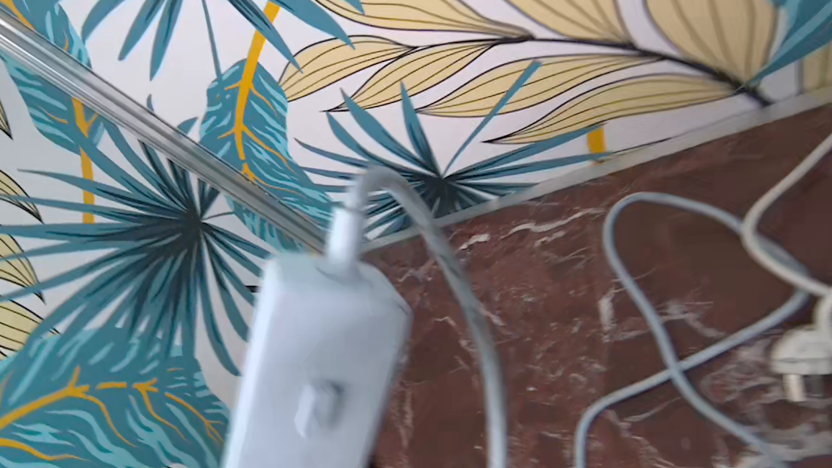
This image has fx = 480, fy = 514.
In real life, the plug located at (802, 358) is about 5 centimetres long.
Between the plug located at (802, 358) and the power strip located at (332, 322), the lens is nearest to the power strip.
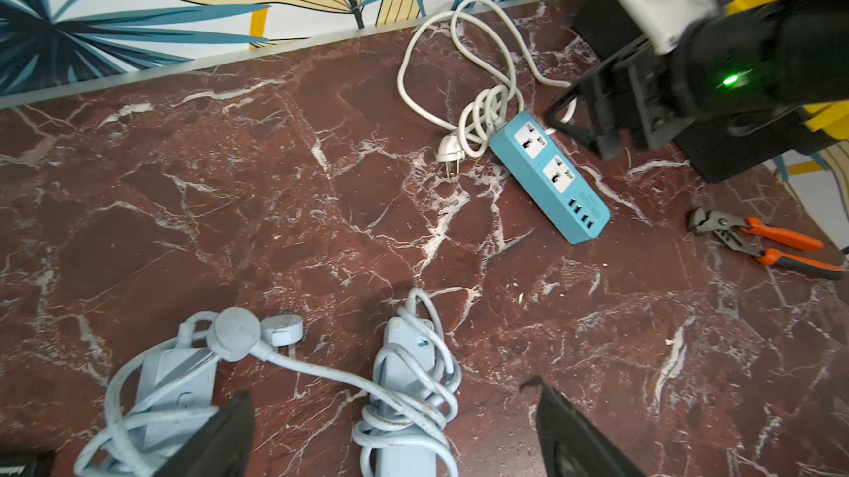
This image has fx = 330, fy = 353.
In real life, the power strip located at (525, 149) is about 16 centimetres long.
